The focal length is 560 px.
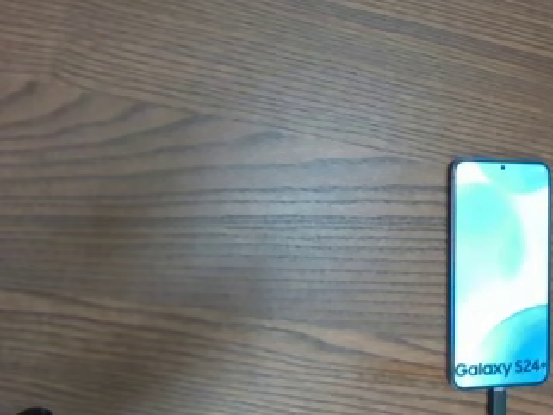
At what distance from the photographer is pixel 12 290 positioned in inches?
13.32

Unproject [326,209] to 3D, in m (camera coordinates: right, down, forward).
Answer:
(0.033, 0.001, 0.367)

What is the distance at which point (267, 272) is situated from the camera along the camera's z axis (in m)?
0.36

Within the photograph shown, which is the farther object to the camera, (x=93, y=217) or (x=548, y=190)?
(x=548, y=190)

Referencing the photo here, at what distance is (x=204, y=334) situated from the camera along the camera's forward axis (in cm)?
35.2

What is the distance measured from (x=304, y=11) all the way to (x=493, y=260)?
0.688ft

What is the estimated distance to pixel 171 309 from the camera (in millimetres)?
350

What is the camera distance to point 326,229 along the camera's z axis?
1.201ft

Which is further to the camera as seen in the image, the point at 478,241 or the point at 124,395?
the point at 478,241

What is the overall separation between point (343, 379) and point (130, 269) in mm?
153

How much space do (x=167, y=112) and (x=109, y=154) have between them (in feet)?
0.14

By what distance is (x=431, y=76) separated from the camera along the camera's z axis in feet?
1.25

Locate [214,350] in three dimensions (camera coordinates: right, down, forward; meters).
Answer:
(-0.038, 0.090, 0.352)

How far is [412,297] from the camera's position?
372mm

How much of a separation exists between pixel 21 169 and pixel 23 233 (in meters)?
0.04

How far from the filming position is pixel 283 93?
1.203 feet

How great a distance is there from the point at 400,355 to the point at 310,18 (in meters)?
0.23

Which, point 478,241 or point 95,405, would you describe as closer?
point 95,405

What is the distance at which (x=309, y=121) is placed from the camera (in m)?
0.37

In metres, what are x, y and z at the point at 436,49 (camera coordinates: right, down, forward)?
(0.111, -0.109, 0.383)

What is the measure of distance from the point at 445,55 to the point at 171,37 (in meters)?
0.18
